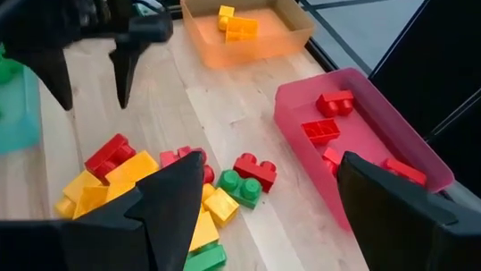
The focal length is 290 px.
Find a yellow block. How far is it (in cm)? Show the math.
Position in the image: (221, 205)
Endpoints: (209, 196), (232, 218)
Apparent span = √((232 - 209)² + (218 - 196)²) = 32 px
Real span ≈ 4.1 cm
Distance from the camera = focal length · real span / apparent span = 290 · 4.1 / 32 = 37.2 cm
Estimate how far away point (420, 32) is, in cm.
146.5
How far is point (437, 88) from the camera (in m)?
1.432
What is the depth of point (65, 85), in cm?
31.7
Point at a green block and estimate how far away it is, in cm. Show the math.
Position in the image: (243, 190)
Endpoints: (220, 179), (259, 196)
Apparent span = √((259 - 220)² + (196 - 179)²) = 43 px
Real span ≈ 5.9 cm
Distance from the camera = focal length · real span / apparent span = 290 · 5.9 / 43 = 39.8 cm
